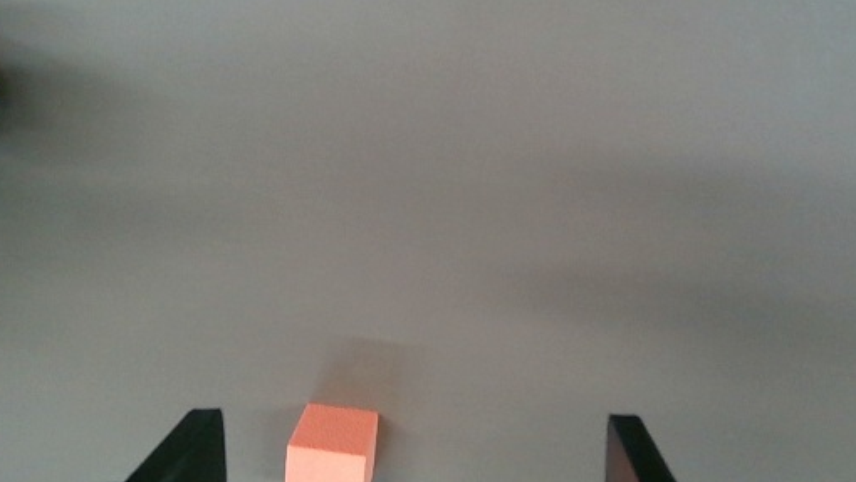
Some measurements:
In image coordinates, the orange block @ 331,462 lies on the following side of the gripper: left.
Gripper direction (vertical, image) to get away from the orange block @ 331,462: up.
